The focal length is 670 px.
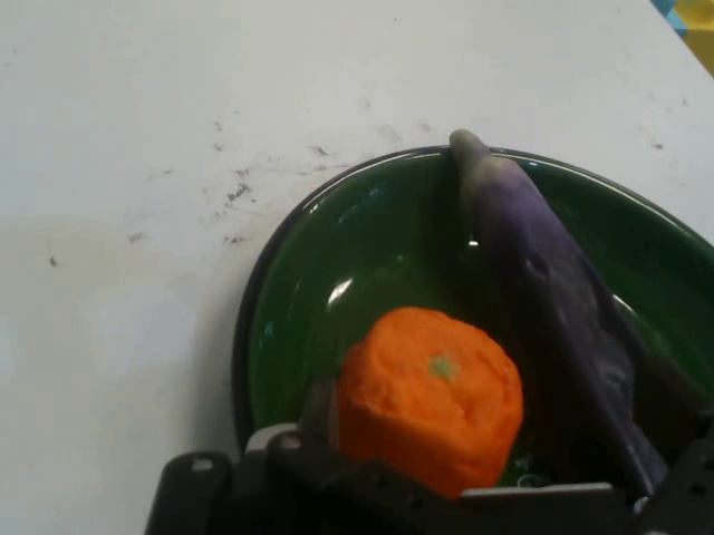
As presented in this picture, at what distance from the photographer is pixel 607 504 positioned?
0.349ft

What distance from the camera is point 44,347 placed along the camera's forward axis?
8.98 inches

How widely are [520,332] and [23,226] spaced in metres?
0.190

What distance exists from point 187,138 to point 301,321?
11.2cm

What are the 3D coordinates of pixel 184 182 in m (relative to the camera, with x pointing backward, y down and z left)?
(-0.287, -0.036, 0.074)

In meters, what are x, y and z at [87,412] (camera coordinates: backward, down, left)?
(-0.218, 0.047, 0.087)

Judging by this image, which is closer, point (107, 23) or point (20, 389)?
point (20, 389)

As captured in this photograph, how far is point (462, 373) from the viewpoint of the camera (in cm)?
20.2

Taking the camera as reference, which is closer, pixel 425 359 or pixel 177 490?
pixel 177 490

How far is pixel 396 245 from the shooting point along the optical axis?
28.6cm

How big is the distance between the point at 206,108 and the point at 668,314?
0.747 ft

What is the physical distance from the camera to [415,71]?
1.244 feet

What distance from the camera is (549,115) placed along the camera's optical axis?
385 millimetres

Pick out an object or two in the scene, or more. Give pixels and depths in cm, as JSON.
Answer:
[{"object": "eggplant", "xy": [558, 301], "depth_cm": 24.4}, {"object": "green plate", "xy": [335, 256], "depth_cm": 26.5}, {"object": "carrot", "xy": [430, 391], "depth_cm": 19.6}]

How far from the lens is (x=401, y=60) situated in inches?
15.05

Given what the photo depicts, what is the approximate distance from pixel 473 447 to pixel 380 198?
12.2 centimetres

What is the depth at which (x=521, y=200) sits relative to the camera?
26.5 cm

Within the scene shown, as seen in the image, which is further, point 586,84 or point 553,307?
point 586,84
